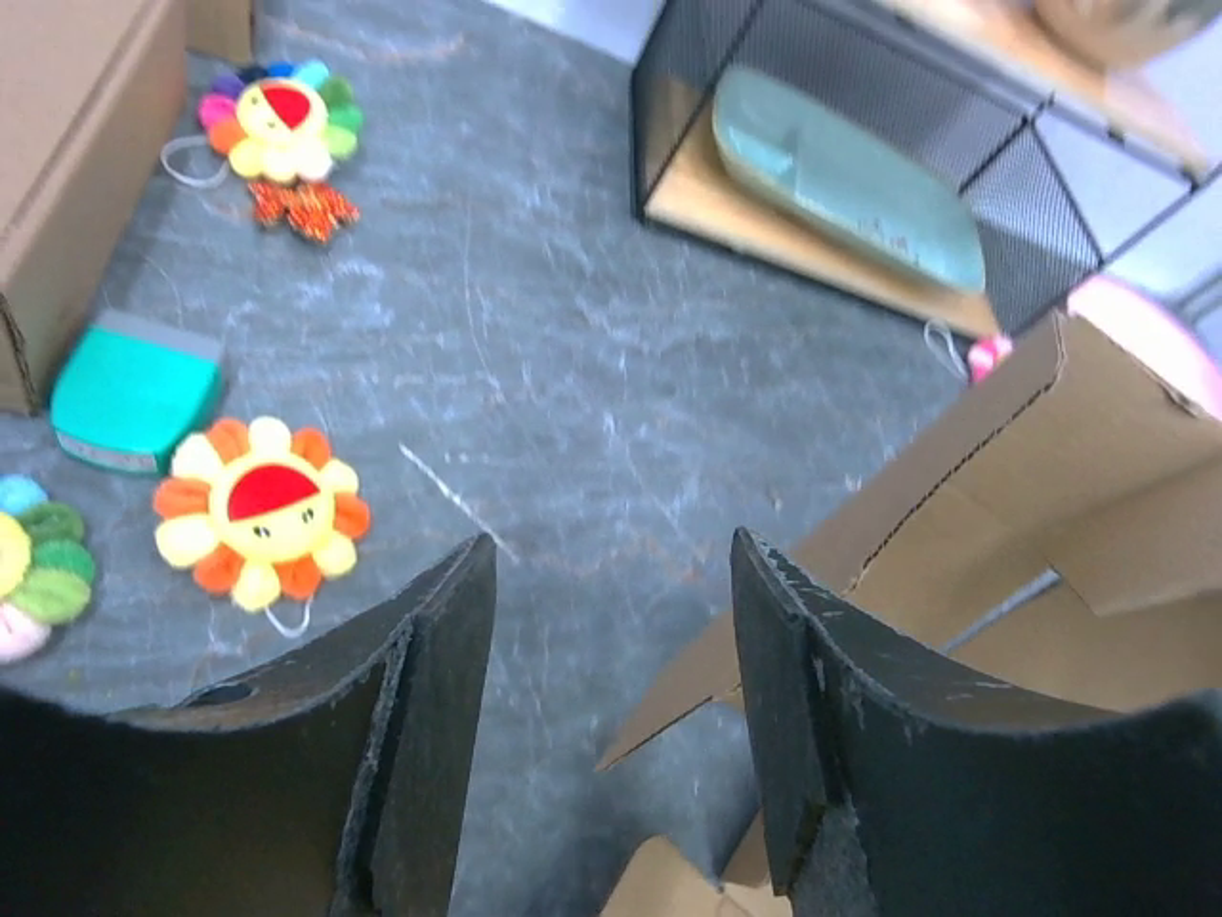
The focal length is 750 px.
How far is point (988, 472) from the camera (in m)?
0.213
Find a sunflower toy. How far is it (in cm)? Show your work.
Position in the image: (264, 514)
Edges: (172, 466), (357, 558)
Apparent span = √((357 − 172)² + (558 − 466)²) = 207 px
Physical span ≈ 6.6 cm
Depth = focal length × physical span ÷ apparent span = 750 × 6.6 ÷ 207 = 23.9 cm
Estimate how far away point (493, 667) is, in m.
0.275
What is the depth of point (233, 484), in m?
0.247
